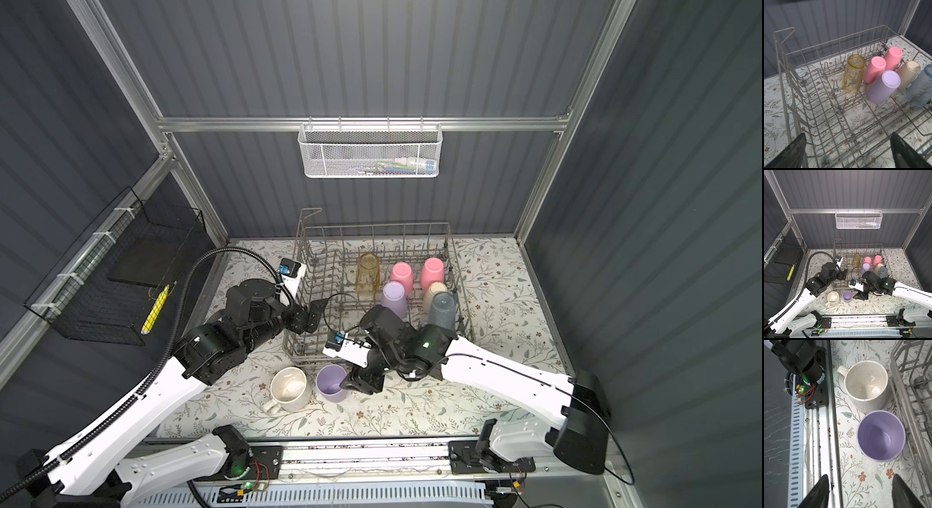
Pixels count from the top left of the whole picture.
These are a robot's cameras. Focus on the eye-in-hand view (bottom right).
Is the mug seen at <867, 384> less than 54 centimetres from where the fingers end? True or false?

true

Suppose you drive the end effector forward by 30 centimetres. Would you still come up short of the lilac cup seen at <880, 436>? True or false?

false

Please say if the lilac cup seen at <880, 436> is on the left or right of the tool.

Right, judging by the image.

